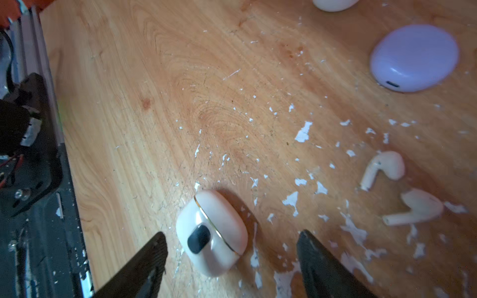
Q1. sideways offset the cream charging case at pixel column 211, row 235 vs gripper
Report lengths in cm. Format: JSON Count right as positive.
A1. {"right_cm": -1.4}

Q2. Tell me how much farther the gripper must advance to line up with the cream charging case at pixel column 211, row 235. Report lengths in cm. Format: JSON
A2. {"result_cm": 1.7}

